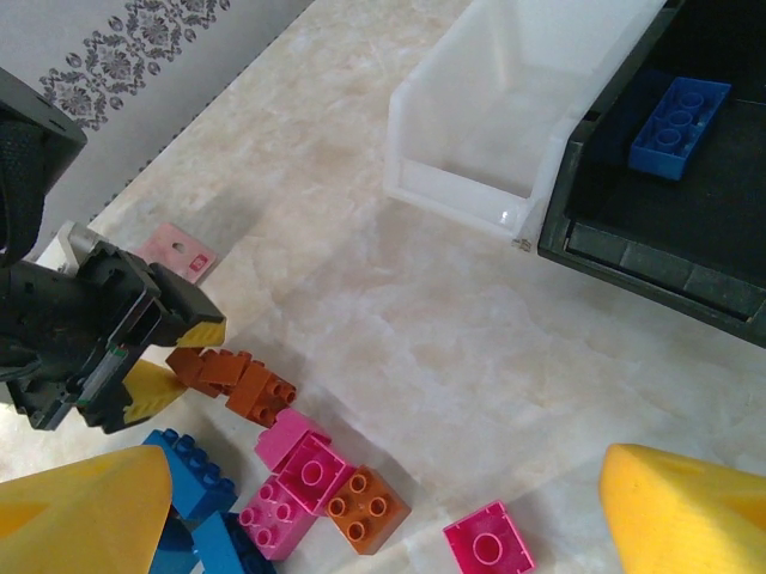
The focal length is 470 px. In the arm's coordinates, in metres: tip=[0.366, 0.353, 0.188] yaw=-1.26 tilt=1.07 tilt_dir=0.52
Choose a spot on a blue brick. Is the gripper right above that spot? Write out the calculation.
Blue brick: pixel (679, 126)
Where the gripper would land: (502, 540)
Gap right in the image ≈ 0.138 m
Gap up in the image ≈ 0.215 m
Image right, in the arm's axes = (cos(yaw), sin(yaw)) = (cos(-1.26), sin(-1.26)) = (0.306, -0.952)
Image up, in the arm's axes = (-sin(yaw), cos(yaw)) = (0.952, 0.306)
Move = gap right × image right + gap up × image up = 0.138 × (0.306, -0.952) + 0.215 × (0.952, 0.306) = (0.247, -0.066) m
New position = tip + move = (0.366, 0.353) + (0.247, -0.066) = (0.613, 0.287) m
Distance to move = √(0.247² + (-0.066)²) = 0.256 m
Lined up (within 0.02 m)? 0.256 ≥ 0.02, so no
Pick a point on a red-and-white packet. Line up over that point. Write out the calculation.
Red-and-white packet: pixel (176, 251)
Where the gripper would land: (502, 540)
Gap right in the image ≈ -0.259 m
Gap up in the image ≈ 0.244 m
Image right, in the arm's axes = (cos(yaw), sin(yaw)) = (cos(-1.26), sin(-1.26)) = (0.306, -0.952)
Image up, in the arm's axes = (-sin(yaw), cos(yaw)) = (0.952, 0.306)
Move = gap right × image right + gap up × image up = -0.259 × (0.306, -0.952) + 0.244 × (0.952, 0.306) = (0.153, 0.321) m
New position = tip + move = (0.366, 0.353) + (0.153, 0.321) = (0.519, 0.674) m
Distance to move = √(0.153² + 0.321²) = 0.356 m
Lined up already (within 0.02 m)? 0.356 ≥ 0.02, so no
